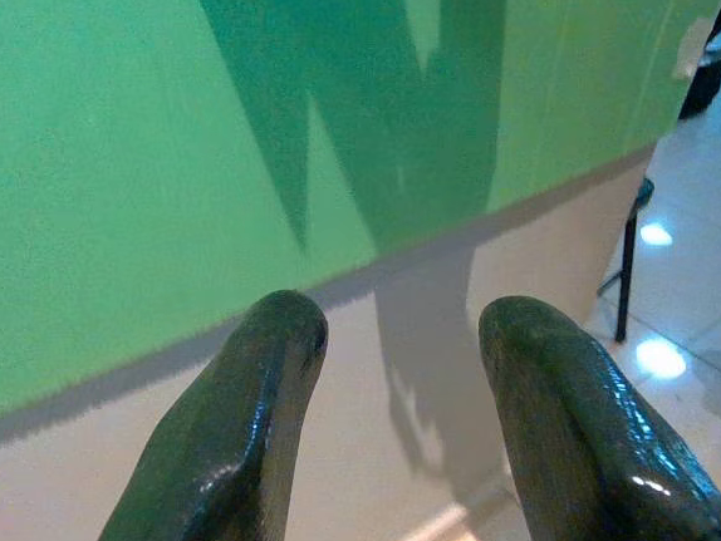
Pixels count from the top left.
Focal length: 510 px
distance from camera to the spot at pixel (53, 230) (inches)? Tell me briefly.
8.0 in, roughly.
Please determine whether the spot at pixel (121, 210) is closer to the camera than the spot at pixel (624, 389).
no
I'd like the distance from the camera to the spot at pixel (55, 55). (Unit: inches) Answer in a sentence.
The camera is 6.8 in from the spot at pixel (55, 55).
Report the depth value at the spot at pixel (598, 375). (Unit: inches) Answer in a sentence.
It's about 2.7 in away.
